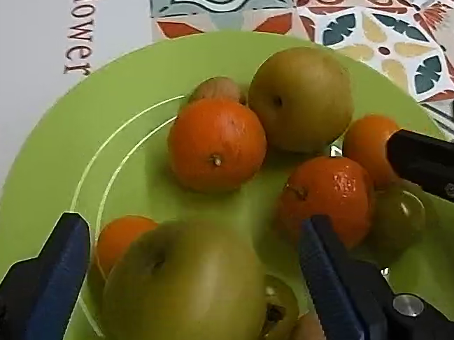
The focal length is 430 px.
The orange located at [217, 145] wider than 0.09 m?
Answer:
No.
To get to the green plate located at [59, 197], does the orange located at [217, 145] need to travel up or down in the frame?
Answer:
down
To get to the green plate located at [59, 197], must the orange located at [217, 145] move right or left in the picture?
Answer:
left
